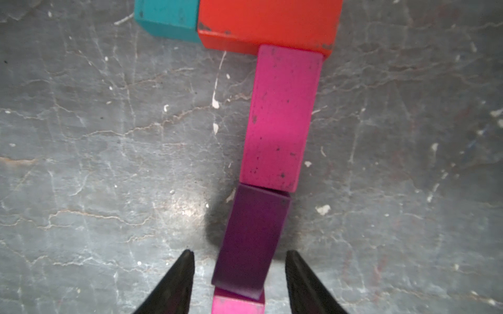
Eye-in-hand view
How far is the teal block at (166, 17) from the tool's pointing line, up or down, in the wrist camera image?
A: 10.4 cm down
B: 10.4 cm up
B

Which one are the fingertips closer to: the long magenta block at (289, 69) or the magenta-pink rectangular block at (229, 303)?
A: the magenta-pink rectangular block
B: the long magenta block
A

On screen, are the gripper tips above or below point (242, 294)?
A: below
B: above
B

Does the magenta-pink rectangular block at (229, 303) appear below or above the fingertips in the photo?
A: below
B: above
A

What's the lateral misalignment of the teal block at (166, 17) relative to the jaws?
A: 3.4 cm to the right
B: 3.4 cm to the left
B

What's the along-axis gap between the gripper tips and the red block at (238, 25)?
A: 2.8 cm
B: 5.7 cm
A

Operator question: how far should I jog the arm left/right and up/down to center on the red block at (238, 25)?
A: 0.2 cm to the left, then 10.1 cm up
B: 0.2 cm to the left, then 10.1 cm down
A

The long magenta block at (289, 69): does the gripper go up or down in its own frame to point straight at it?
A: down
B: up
B

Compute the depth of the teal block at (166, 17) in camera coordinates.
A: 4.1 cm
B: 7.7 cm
B

